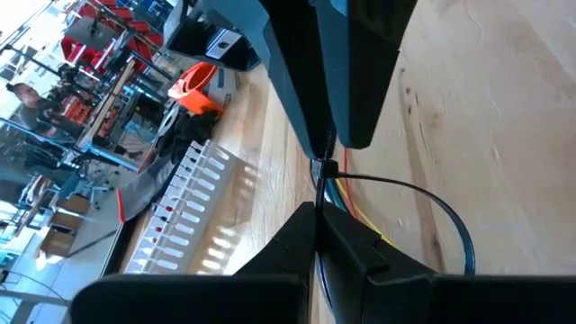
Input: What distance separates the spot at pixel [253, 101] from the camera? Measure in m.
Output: 0.445 metres
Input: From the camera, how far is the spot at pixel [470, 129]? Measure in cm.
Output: 19.4 centimetres
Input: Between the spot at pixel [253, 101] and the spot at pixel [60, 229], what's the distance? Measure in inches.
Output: 200.4 inches
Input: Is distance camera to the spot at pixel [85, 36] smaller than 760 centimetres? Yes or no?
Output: yes
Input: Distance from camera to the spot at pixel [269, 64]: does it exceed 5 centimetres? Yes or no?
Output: yes
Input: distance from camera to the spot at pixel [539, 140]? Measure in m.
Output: 0.163 metres
